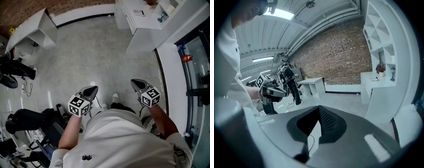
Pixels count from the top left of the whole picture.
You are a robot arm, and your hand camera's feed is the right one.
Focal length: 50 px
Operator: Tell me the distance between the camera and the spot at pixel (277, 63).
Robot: 3.38 metres
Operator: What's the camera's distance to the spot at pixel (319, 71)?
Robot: 2.08 metres
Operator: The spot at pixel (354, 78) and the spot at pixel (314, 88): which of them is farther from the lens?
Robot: the spot at pixel (314, 88)
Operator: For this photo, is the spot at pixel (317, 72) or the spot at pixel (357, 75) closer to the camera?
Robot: the spot at pixel (357, 75)
